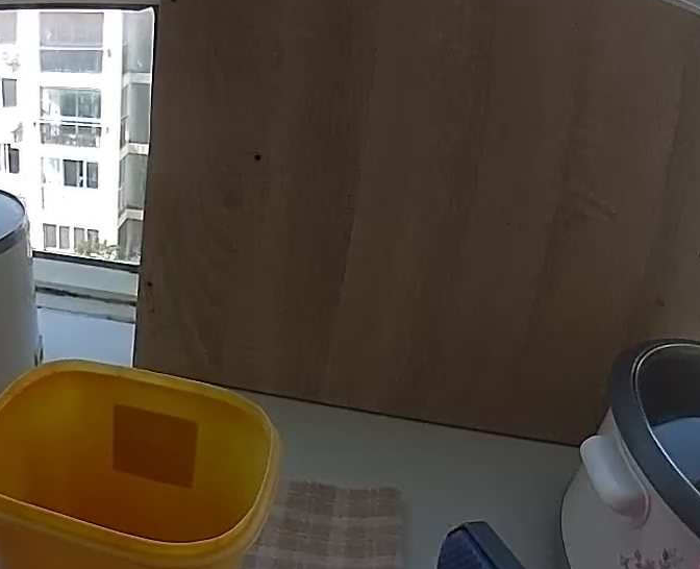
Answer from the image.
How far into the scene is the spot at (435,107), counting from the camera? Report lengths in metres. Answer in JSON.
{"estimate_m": 0.497}

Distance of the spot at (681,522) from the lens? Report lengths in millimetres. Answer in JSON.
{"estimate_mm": 320}

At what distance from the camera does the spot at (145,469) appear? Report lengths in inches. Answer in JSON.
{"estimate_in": 13.8}

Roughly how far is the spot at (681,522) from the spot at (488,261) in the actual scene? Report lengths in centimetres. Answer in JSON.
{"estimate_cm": 27.5}

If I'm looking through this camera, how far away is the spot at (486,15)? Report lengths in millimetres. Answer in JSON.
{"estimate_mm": 475}

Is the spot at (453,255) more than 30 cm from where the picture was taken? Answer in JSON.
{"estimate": true}

